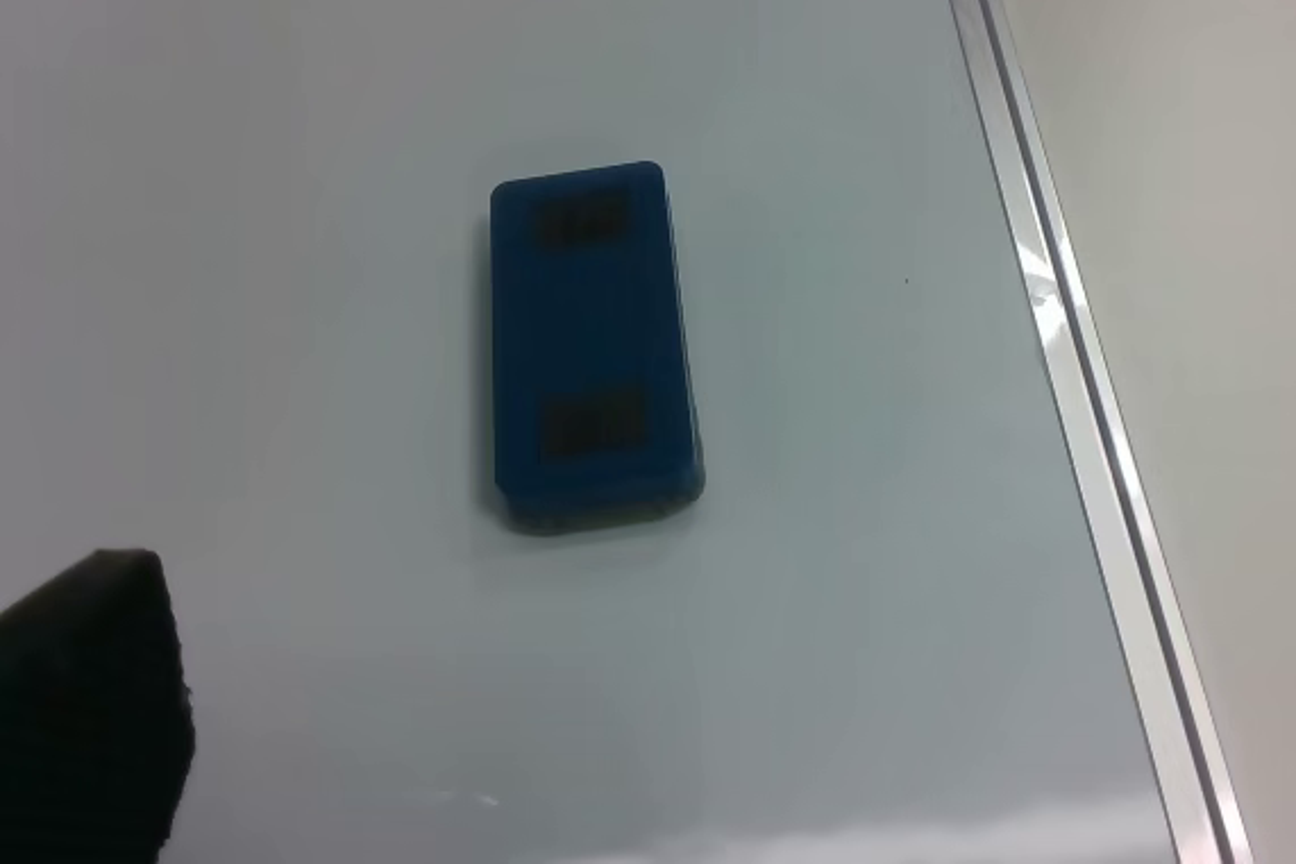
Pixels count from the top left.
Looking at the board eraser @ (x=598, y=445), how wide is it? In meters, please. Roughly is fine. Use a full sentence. The span of the board eraser @ (x=598, y=445) from edge to edge is 0.06 m.
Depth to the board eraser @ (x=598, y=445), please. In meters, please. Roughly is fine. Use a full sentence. The board eraser @ (x=598, y=445) has a depth from the camera of 0.38 m.
